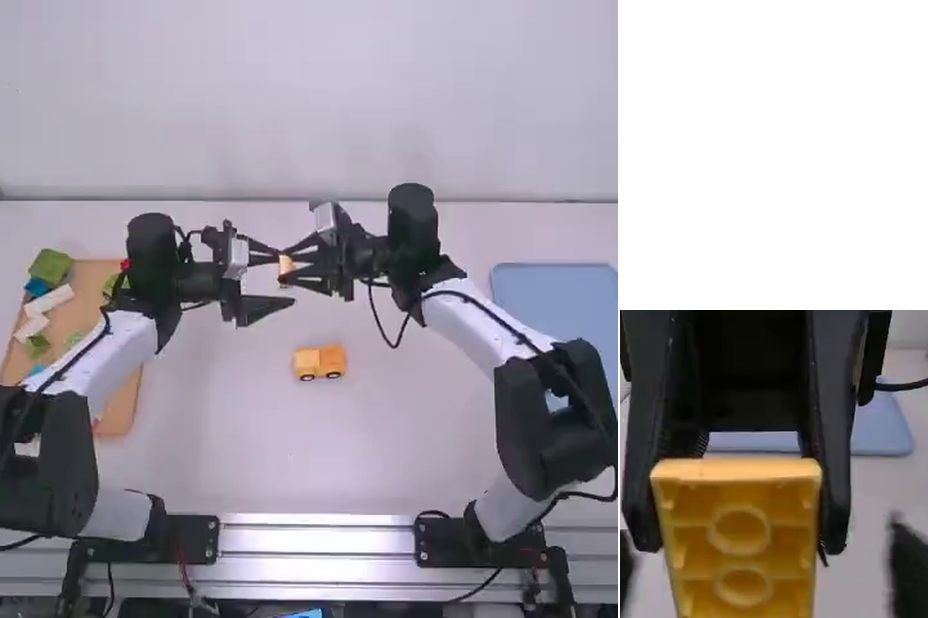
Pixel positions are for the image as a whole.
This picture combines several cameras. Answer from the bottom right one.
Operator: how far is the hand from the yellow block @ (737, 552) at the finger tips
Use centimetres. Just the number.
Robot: 2.6
